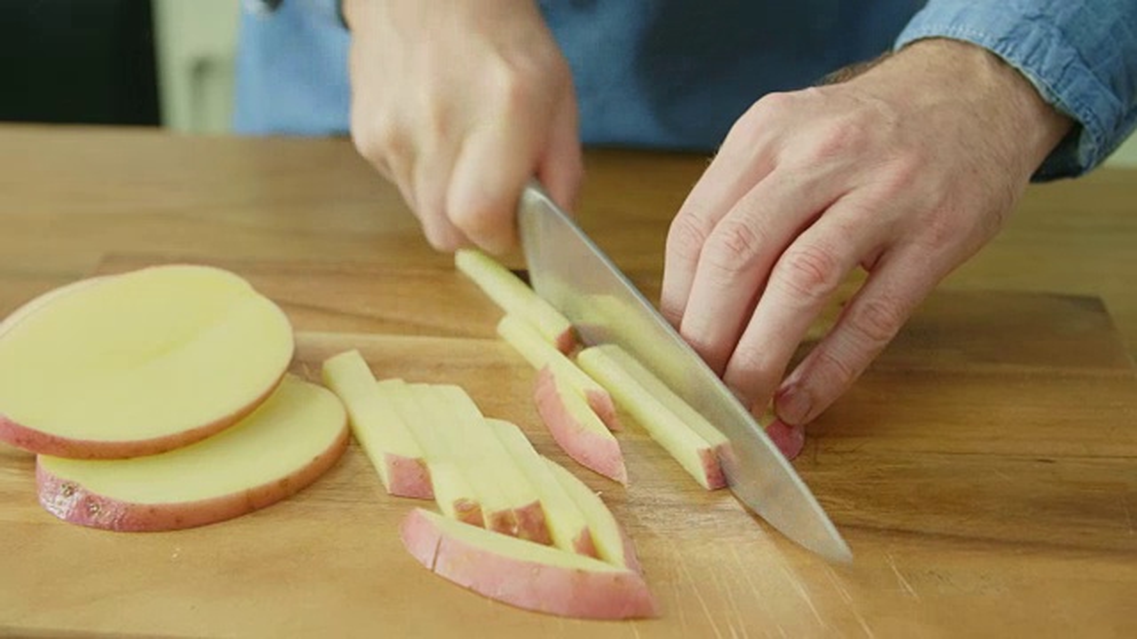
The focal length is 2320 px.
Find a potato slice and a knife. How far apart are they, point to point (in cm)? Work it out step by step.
Potato slice: pixel (203, 469), depth ~ 75.4 cm
Knife: pixel (670, 362), depth ~ 79.4 cm
Offset across the image ~ 15.7 cm
Depth offset = 79.4 - 75.4 = 4.0 cm
Total distance = sqrt(offset across the image**2 + depth offset**2) = sqrt(15.7**2 + 4.0**2) = 16.2 cm
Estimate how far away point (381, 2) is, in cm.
89.3
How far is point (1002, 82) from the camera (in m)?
0.822
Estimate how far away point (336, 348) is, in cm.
84.8
